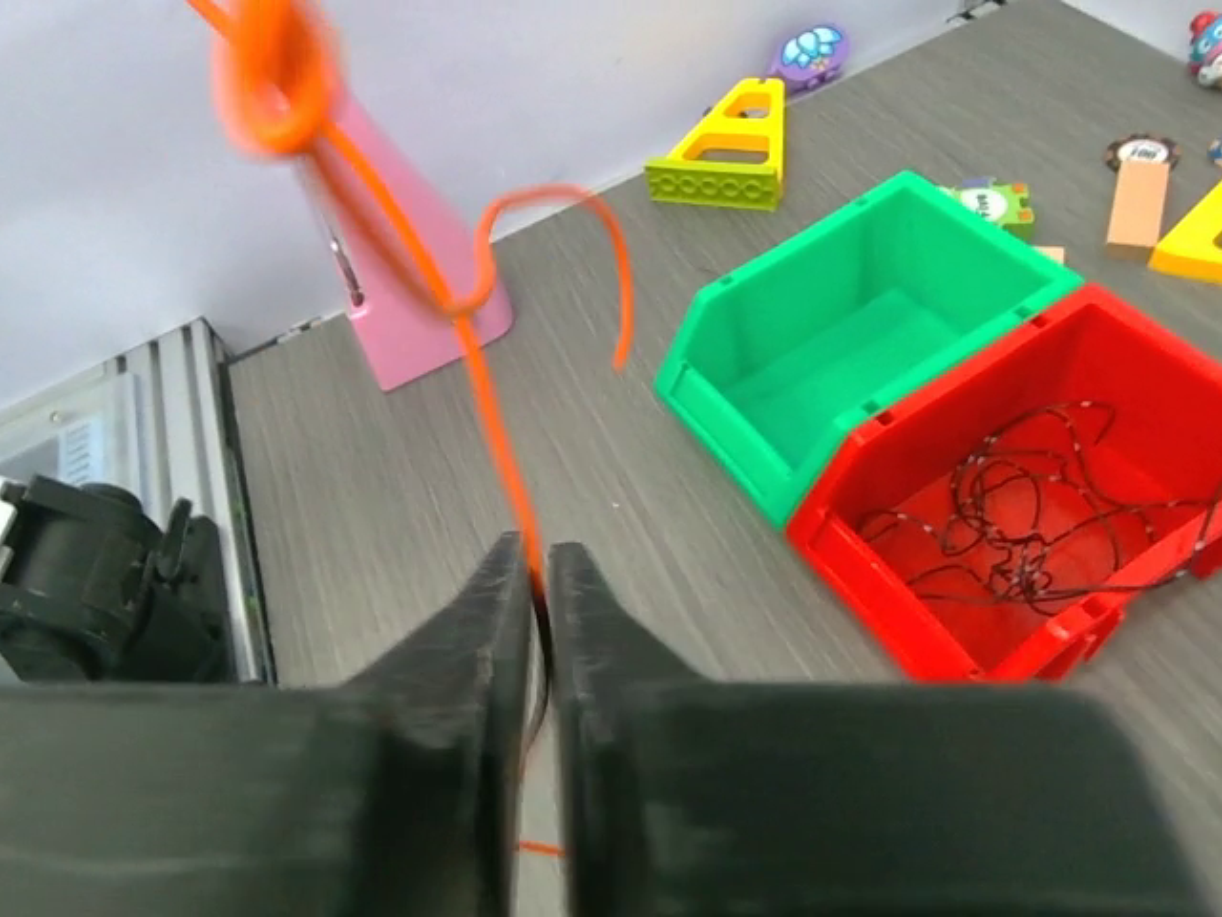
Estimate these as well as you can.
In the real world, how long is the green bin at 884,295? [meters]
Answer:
0.183 m
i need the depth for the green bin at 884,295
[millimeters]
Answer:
508 mm
